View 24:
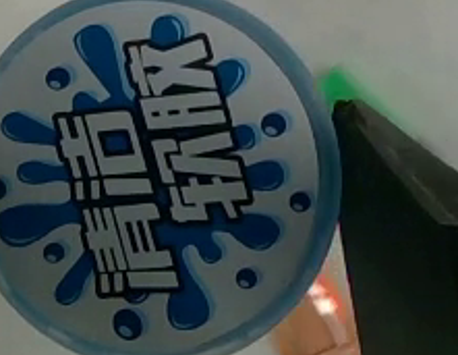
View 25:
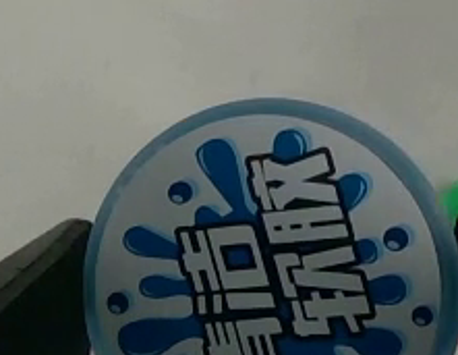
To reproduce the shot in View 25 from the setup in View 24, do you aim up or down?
up
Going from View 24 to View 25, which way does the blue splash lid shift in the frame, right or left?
right
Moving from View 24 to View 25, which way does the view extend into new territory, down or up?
up
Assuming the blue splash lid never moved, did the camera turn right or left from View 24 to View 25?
left
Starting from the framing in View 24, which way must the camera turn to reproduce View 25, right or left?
left
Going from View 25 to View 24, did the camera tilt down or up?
down
